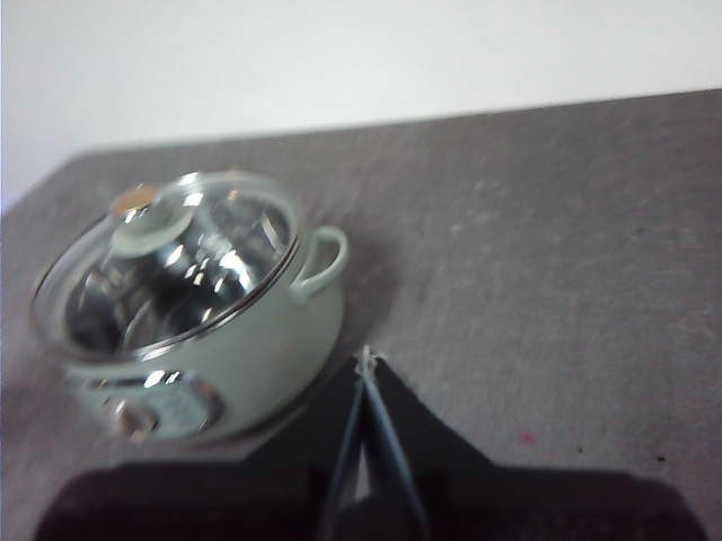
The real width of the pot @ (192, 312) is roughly 0.228 metres.
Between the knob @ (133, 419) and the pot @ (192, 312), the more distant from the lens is the pot.
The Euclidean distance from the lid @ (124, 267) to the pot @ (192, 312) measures 0.083 metres.
